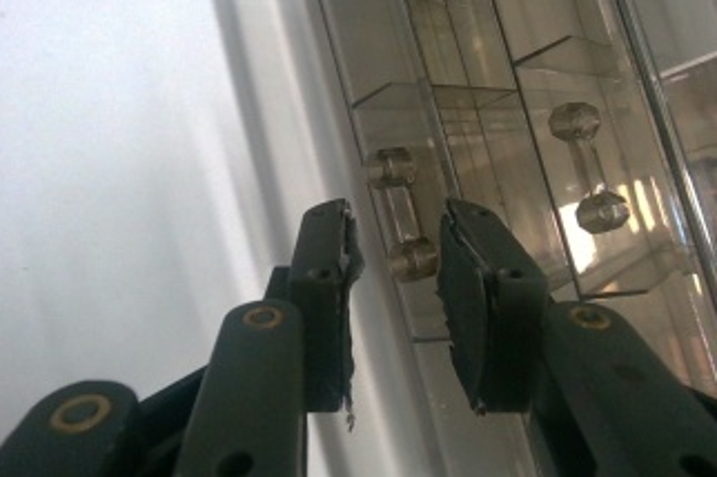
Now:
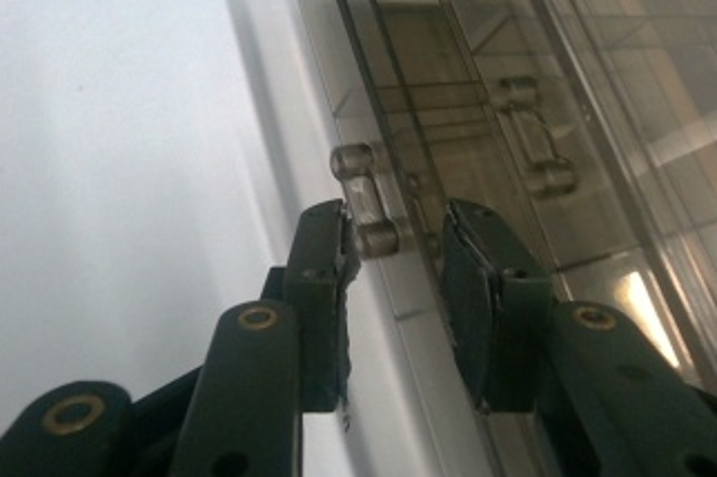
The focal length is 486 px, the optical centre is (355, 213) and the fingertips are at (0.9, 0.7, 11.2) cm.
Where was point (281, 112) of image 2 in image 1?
[260, 84]
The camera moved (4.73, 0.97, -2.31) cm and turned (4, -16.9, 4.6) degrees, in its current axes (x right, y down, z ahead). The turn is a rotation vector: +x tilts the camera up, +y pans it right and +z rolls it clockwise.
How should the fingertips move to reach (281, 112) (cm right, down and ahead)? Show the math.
Match in image 1: (260, 84)
Lens distortion: small
With the camera's turn undone = (260, 84) rotated by (-4, 16.9, -4.6) degrees = (397, 124)
Parallax in x = 397 - 281 = 116 px
Pixels from centre = 397 - 355 = 42 px
Depth = (focal length * move right - pixels from centre * move ahead) / parallax = (486 * 4.73 - 42 * (-2.31)) / 116 = (2298.78 - (-97.02)) / 116 = 2395.8 / 116 = 20.7 cm
Right of the camera = (x - centre x) * depth / focal length = (281 - 355) * 20.7 / 486 = -3.2 cm
Down from the camera = (y - centre y) * depth / focal length = (112 - 213) * 20.7 / 486 = -4.3 cm
Offset = (right, down, depth) - fingertips = (-3.2, -4.3, 20.7) - (0.9, 0.7, 11.2) = (-4.1, -5.0, 9.5) cm
Would the fingertips close on that exact spot? no
